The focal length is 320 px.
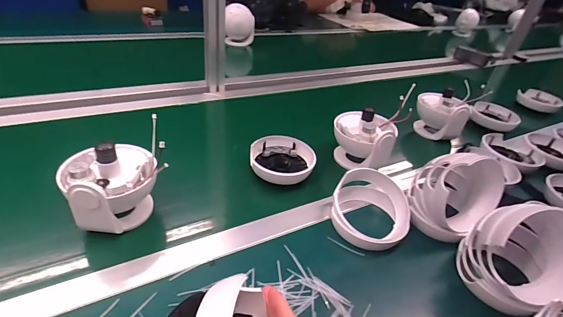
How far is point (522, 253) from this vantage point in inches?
18.05

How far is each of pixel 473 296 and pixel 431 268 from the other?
0.190 feet

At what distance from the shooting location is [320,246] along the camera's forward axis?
18.11 inches

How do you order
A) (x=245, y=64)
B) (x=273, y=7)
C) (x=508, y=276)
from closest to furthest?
(x=508, y=276) < (x=245, y=64) < (x=273, y=7)

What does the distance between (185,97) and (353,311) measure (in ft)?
2.12

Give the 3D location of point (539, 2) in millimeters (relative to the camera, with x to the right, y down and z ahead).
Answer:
(1119, -676, 1379)

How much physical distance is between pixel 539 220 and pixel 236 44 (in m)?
1.08

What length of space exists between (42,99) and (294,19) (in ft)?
3.65

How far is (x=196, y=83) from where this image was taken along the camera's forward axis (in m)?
0.88

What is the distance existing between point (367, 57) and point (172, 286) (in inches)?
75.03

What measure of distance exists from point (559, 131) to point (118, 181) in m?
0.97

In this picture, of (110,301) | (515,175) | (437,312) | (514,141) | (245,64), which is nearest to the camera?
(110,301)

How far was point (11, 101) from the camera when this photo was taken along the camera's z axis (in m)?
0.70

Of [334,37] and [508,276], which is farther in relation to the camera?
[334,37]

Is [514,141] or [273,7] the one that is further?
[273,7]

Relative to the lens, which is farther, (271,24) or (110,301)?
(271,24)

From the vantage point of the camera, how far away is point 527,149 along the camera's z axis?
69.6 cm

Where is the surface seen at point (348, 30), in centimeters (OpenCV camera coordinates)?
(35.4, -67.8, 167.8)

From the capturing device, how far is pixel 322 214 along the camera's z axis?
52.8 centimetres

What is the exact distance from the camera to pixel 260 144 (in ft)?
1.94

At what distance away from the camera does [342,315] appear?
1.217 feet

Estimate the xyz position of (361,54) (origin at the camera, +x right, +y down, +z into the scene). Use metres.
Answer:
(0.491, -0.639, 1.952)

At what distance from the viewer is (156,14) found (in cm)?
130.3
